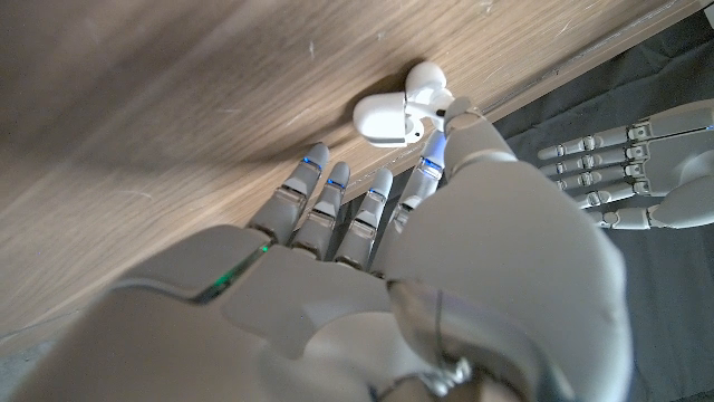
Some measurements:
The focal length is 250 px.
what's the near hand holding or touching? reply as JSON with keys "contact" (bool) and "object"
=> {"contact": true, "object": "small white glossy rounded item"}
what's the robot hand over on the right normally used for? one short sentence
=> It's used for grasping and handling objects.
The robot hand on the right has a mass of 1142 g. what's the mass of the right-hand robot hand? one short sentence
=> Its mass is 1142 g.
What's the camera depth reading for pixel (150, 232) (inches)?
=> 7.2
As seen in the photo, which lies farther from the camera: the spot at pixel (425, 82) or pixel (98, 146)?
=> spot at pixel (425, 82)
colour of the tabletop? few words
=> light brown, wood-look
